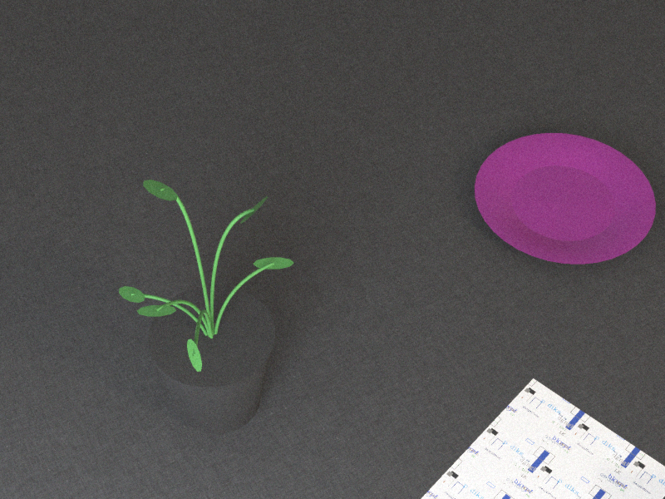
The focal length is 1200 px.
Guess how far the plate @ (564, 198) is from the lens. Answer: 1.70 metres.
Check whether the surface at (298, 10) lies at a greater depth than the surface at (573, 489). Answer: Yes.
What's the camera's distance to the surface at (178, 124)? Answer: 1.80 metres.
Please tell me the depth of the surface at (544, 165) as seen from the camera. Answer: 1.74 metres.
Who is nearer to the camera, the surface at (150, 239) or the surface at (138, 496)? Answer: The surface at (138, 496).
